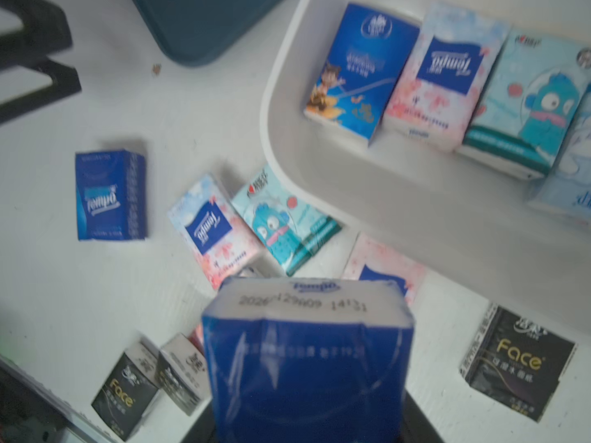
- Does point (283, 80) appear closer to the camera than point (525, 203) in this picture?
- yes
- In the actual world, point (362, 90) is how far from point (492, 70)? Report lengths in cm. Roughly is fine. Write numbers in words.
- eight centimetres
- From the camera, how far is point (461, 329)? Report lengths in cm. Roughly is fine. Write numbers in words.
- twenty centimetres
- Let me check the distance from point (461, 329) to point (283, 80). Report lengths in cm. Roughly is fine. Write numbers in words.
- twenty centimetres
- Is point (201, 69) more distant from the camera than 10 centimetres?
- yes
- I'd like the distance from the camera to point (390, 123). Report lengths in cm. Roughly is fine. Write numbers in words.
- nineteen centimetres
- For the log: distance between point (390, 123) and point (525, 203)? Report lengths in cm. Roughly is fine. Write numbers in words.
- ten centimetres
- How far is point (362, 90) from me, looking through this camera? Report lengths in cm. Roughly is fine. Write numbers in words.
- eighteen centimetres
